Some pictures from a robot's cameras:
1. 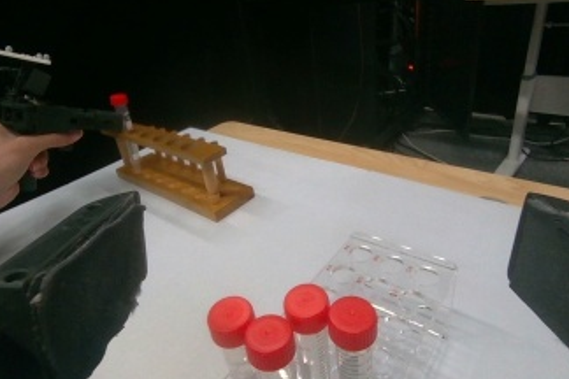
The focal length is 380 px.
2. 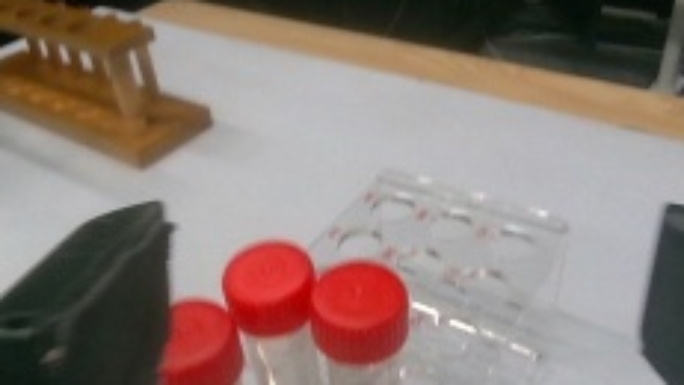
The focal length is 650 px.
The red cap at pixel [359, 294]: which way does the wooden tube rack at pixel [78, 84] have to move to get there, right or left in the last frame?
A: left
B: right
B: right
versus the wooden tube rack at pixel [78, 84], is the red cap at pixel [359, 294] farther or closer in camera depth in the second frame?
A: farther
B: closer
B: closer
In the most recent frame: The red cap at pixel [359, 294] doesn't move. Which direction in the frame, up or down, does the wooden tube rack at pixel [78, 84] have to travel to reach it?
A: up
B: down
B: down
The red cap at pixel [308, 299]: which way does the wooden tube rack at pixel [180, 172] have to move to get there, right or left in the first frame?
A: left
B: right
B: right
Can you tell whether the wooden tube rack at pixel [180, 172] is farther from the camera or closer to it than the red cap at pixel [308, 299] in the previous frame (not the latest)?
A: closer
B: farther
B: farther
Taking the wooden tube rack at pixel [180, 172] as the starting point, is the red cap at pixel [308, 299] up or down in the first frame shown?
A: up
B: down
B: down
